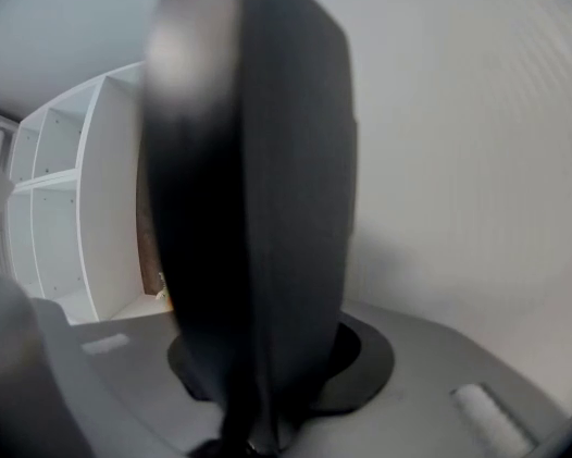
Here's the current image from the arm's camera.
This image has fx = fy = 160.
The point at (x=150, y=288) vs the point at (x=135, y=181), which is nearer the lens?
=> The point at (x=135, y=181)
Tell me the distance between the point at (x=147, y=255) and the point at (x=150, y=288). No need to be exact. Spell it out.
=> Fourteen centimetres
What's the distance to the point at (x=141, y=288) from the camera position? No need to be exact. Spell it out.
=> Forty-nine centimetres
The point at (x=147, y=255) or the point at (x=147, y=305), farther from camera?
=> The point at (x=147, y=255)
How far from the camera would you say the point at (x=136, y=230) is? No need to be exact. Spell it out.
=> Fifty-two centimetres
Estimate the camera's range to the point at (x=151, y=252). No need to be exact. Spell it out.
=> Fifty-five centimetres
